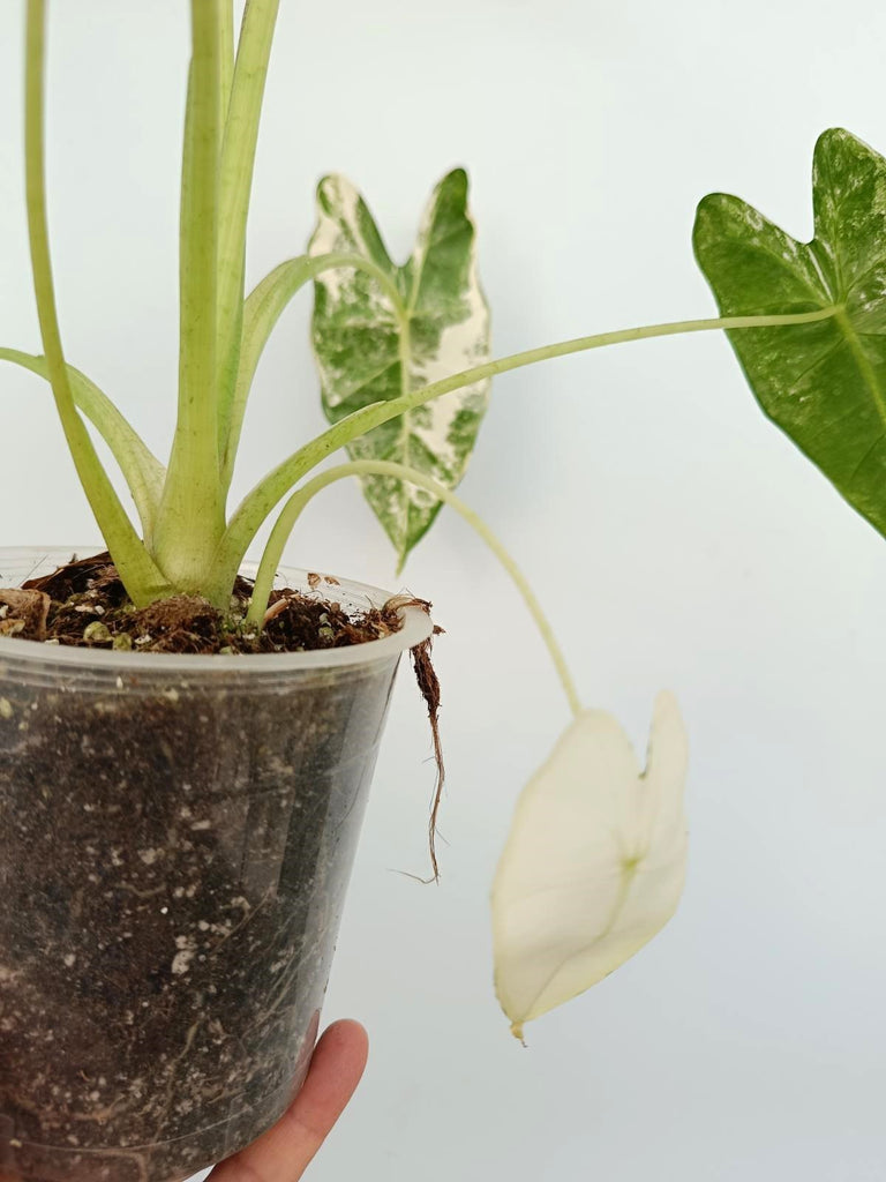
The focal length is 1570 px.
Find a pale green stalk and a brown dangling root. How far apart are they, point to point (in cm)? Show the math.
Pale green stalk: at (419, 396), depth ≈ 35.1 cm
Brown dangling root: at (434, 712), depth ≈ 38.9 cm
Difference across the image ≈ 7.4 cm
Depth difference = 38.9 − 35.1 = 3.8 cm
Distance = √(difference across the image² + depth difference²) = √(7.4² + 3.8²) = 8.3 cm
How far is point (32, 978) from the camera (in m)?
0.338
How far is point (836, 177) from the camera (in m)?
0.395
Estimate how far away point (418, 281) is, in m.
0.516
